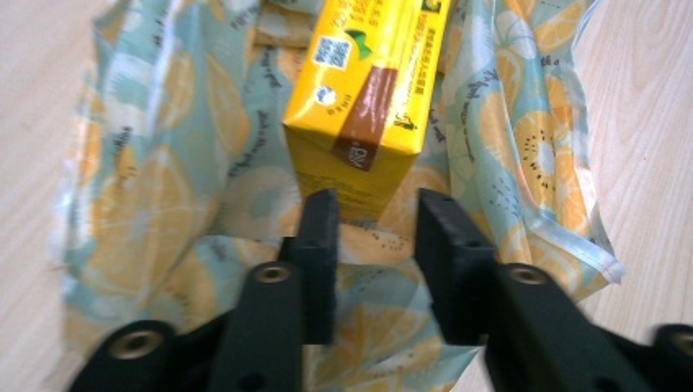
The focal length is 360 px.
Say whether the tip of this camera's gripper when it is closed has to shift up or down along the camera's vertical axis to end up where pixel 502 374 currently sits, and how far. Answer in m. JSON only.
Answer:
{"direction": "down", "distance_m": 0.027}

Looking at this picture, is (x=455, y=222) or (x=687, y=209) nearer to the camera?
(x=455, y=222)

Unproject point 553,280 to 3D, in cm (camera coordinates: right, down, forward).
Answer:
(4.0, 1.6, 6.8)

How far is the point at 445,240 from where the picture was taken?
0.264 ft

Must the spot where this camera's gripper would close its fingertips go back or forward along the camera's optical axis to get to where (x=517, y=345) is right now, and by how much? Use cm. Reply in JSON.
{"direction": "back", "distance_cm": 5.5}

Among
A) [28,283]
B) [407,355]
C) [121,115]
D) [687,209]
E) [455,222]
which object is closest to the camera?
[455,222]

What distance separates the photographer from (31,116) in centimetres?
21.4

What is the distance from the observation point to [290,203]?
0.663 feet

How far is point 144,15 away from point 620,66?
295 mm

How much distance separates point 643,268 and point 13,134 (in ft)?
1.234

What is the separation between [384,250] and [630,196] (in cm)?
15.5

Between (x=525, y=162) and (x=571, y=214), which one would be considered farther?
(x=571, y=214)

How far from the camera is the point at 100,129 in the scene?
15.5 centimetres

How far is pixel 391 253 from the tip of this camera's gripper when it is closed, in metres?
0.084

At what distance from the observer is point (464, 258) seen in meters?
0.075

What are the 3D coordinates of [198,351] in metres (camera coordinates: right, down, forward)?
(-0.026, 0.027, 0.062)

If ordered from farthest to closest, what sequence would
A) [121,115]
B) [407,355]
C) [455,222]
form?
[121,115] > [407,355] > [455,222]

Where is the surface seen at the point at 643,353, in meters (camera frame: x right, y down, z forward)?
(0.050, 0.027, 0.059)

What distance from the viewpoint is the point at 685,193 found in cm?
21.5

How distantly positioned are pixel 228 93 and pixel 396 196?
0.106 meters

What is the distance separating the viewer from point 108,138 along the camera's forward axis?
0.494ft

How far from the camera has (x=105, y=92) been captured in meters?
0.158

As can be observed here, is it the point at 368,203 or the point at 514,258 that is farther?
the point at 368,203

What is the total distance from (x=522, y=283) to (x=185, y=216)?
0.132 meters

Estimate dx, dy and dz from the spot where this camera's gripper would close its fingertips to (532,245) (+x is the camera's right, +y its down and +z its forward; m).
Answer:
(0.061, 0.011, 0.020)

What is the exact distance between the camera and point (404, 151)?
0.104 meters

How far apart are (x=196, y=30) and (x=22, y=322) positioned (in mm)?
171
